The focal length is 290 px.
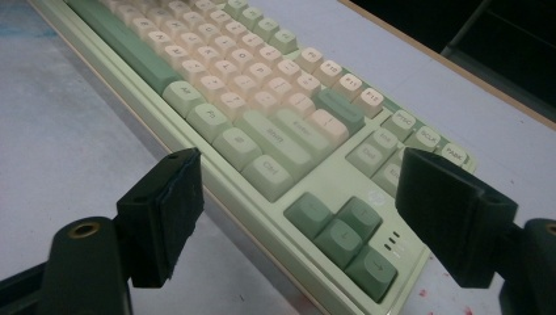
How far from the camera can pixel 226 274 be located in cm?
13.5

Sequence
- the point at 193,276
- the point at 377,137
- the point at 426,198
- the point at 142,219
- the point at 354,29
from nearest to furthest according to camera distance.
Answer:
the point at 142,219 < the point at 426,198 < the point at 193,276 < the point at 377,137 < the point at 354,29

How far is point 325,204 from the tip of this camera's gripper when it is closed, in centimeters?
4.3

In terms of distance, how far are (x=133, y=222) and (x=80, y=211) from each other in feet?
0.30

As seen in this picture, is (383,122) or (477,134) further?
(477,134)

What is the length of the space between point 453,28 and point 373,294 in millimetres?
1677

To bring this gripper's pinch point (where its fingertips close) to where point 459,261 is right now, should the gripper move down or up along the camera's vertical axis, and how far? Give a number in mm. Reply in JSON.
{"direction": "down", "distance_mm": 20}

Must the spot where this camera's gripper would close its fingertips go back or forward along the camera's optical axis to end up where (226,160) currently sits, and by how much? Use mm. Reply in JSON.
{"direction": "forward", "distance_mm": 40}

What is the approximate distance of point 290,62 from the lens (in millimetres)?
208

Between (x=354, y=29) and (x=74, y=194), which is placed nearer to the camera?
(x=74, y=194)

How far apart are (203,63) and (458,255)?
17.8 cm

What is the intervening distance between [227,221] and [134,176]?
0.06 m

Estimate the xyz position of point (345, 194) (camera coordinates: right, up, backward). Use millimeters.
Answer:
(37, -20, -155)

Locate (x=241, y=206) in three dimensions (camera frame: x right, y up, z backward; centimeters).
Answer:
(-1.7, -2.4, -14.0)

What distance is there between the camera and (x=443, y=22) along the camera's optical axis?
56.01 inches

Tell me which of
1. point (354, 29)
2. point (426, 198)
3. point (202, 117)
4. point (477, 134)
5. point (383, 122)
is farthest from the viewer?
point (354, 29)

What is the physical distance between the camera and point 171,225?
0.237 ft

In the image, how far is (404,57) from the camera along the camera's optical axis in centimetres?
36.7

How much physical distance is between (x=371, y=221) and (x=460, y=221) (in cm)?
6.9

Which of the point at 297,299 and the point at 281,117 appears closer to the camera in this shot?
the point at 297,299

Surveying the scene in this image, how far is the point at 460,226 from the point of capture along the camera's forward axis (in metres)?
0.07

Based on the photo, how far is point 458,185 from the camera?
0.245 ft

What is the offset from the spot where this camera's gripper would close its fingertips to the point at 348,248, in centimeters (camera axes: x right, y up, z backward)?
(2.3, -3.4, -1.5)

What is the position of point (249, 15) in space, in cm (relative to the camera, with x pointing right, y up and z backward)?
(-2.3, 11.8, -23.6)

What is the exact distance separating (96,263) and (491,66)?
5.763 ft

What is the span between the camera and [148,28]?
0.648 ft

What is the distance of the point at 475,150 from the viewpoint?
26.9 centimetres
